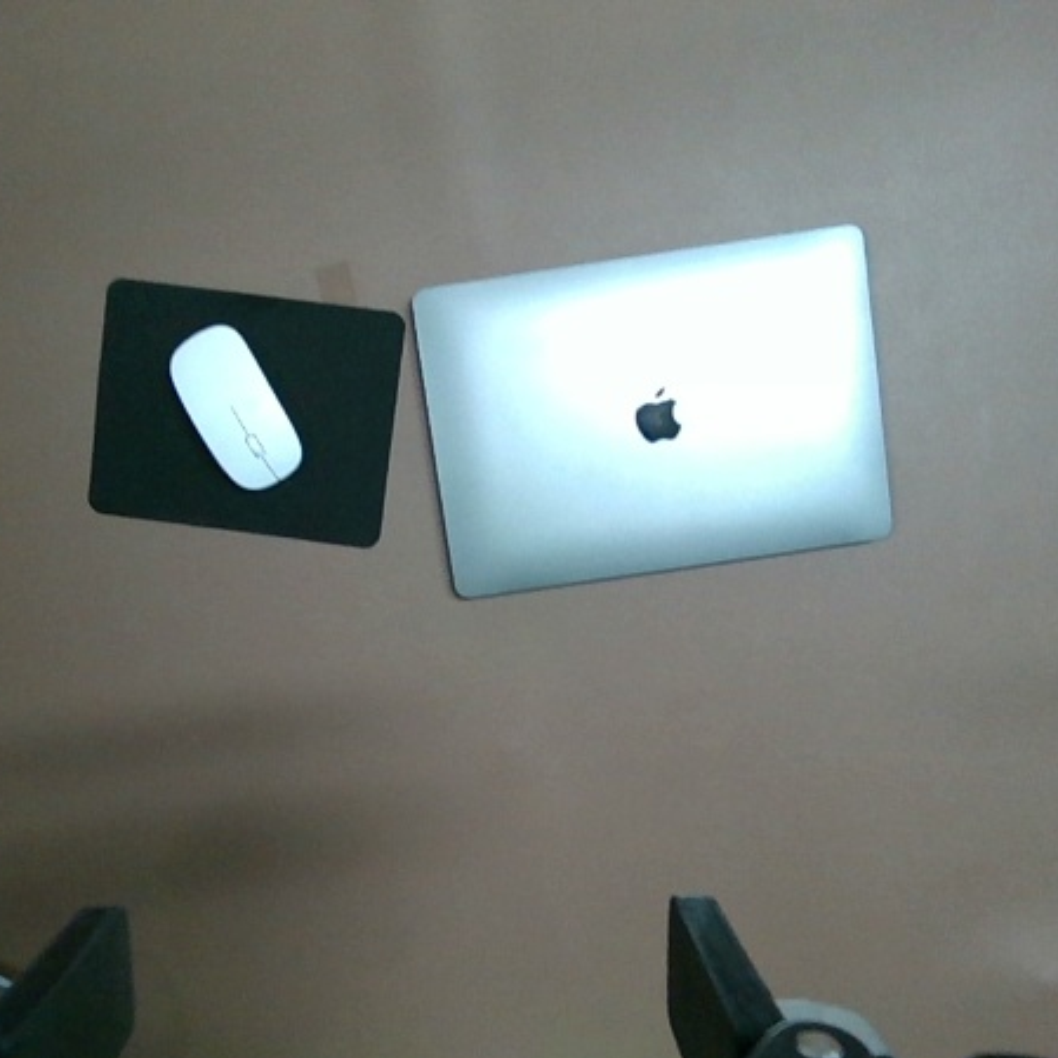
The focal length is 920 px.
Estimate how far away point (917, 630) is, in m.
0.633
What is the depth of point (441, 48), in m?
0.599
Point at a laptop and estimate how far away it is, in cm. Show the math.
Pixel: (646, 413)
Opposite edges: (434, 446), (877, 380)
Span in pixels = √((877 − 434)² + (446 − 380)²) = 448 px
True span ≈ 30.2 cm
Distance = focal length × true span ÷ span in pixels = 920 × 30.2 ÷ 448 = 62.0 cm
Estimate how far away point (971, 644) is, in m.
0.633
